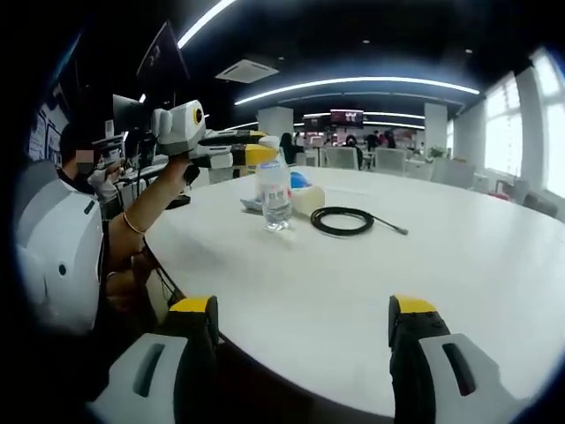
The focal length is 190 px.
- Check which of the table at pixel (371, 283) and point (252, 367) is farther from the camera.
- Of the table at pixel (371, 283) and point (252, 367), the camera is farther from the table at pixel (371, 283).
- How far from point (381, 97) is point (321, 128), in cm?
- Measured in 3D, the distance from point (321, 128) to point (381, 97) is 283.4 centimeters.
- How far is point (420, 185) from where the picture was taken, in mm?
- The range from the camera to point (420, 185) is 796 millimeters.
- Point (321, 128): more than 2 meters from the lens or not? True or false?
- True.
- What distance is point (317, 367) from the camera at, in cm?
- The z-distance from the camera to point (317, 367) is 11.8 centimeters.
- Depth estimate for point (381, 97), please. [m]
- In this image, the depth of point (381, 97) is roughly 4.521 meters.
